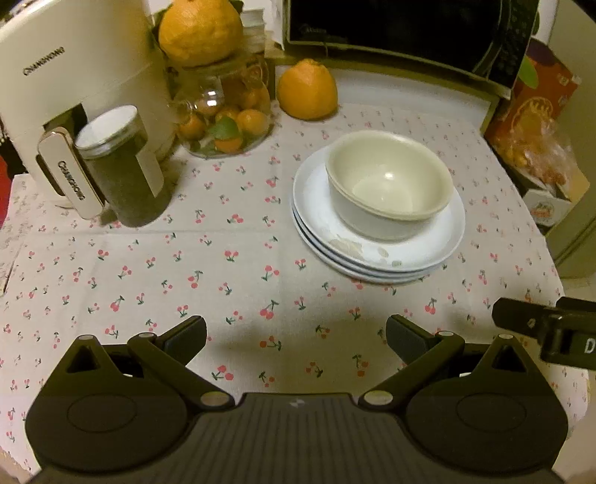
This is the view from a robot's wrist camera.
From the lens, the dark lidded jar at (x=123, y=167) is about 21.0 centimeters away.
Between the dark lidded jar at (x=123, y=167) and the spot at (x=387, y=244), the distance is 25.1 centimeters.
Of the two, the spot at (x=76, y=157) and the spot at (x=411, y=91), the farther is the spot at (x=411, y=91).
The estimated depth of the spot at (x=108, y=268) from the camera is 23.7 centimeters.
